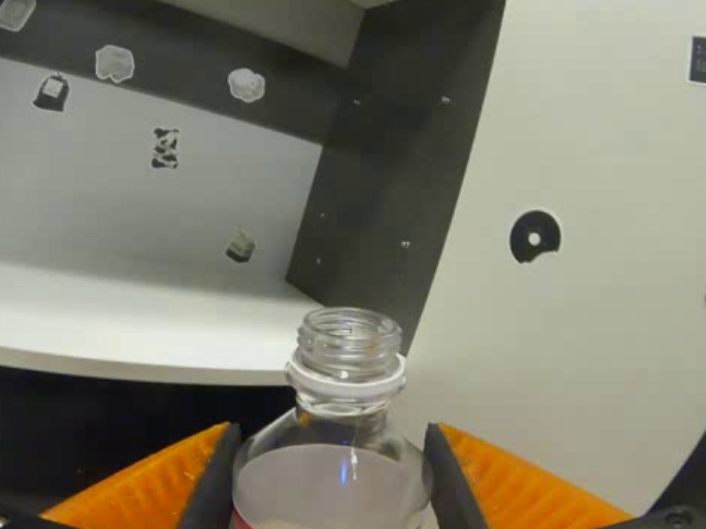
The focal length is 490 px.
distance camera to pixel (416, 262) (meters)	0.42
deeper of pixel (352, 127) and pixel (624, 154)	pixel (352, 127)
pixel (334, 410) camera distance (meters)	0.11
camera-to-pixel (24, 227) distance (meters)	0.43
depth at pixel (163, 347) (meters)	0.29
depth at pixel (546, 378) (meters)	0.29
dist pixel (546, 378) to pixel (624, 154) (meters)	0.17
